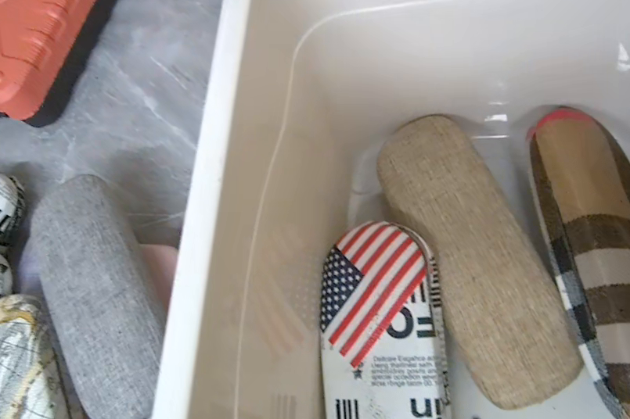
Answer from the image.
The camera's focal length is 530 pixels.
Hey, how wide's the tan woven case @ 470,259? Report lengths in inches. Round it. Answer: Around 2 inches
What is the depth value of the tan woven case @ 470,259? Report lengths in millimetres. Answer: Around 286 millimetres
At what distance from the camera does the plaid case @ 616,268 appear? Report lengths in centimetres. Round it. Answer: Around 25 centimetres
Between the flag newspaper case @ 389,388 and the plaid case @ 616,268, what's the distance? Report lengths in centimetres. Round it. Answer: Around 12 centimetres
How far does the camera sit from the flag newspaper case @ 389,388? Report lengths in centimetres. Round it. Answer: Around 26 centimetres
